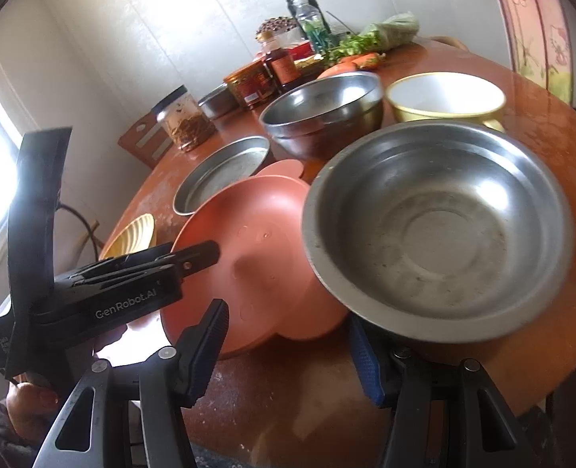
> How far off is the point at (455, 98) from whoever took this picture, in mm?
179 mm
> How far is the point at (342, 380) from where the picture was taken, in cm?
10.6 cm
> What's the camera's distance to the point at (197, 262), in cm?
16.2 cm
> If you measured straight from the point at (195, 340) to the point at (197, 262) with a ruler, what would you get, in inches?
3.4 in
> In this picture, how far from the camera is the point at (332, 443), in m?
0.084 m
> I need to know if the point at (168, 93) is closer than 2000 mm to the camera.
yes
